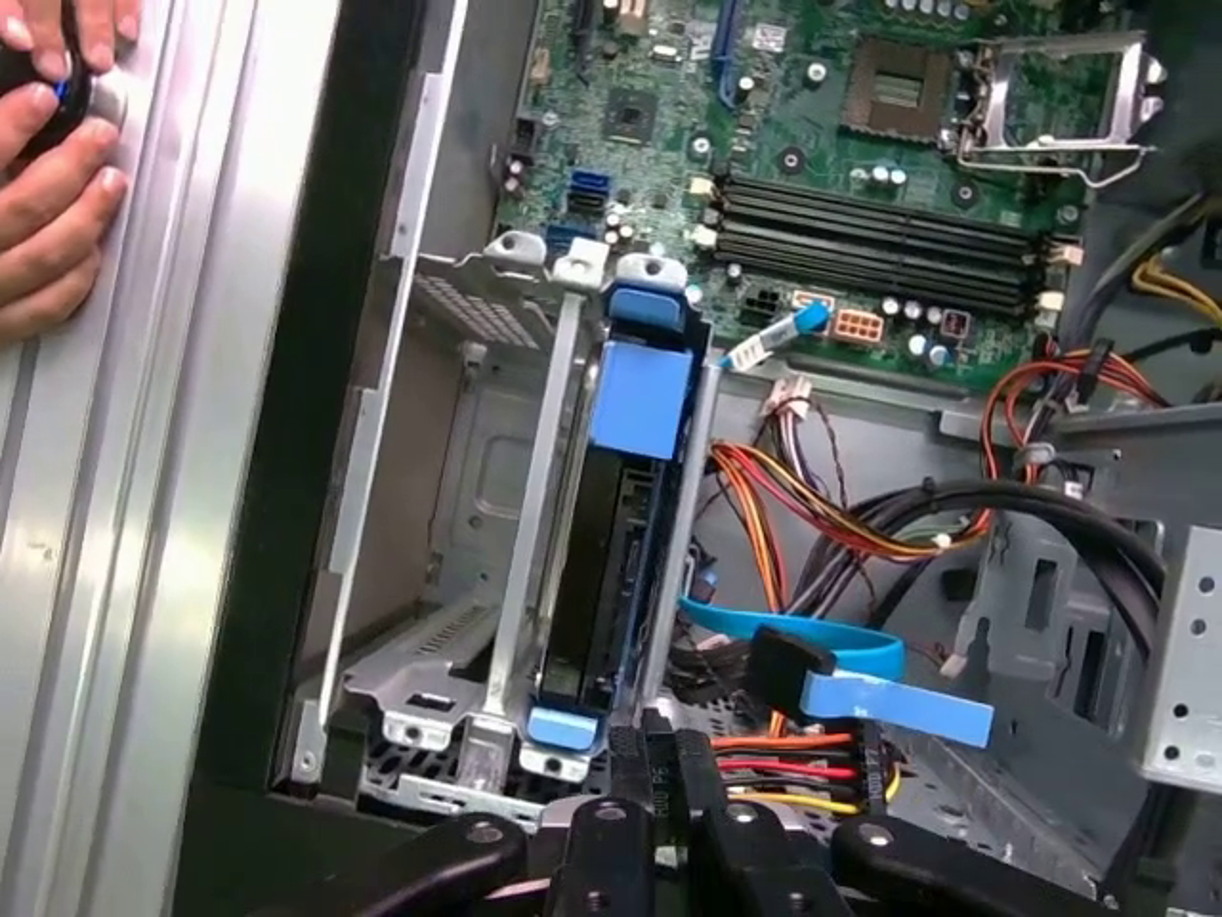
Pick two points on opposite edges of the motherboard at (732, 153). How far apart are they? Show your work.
Real size ~ 24.2 cm
Edge pixels: (518, 122), (1083, 204)
Size in pixels = sqrt((1083 - 518)**2 + (204 - 122)**2) = 571 px
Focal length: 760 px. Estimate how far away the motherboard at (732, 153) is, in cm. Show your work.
Distance from the camera = focal length * real size / size in pixels = 760 * 24.2 / 571 = 32.2 cm
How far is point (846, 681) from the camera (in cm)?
13.7
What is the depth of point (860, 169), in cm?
32.1
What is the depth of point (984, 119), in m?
0.311
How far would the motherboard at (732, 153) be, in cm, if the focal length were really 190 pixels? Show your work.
Distance from the camera = focal length * real size / size in pixels = 190 * 24.2 / 571 = 8.1 cm
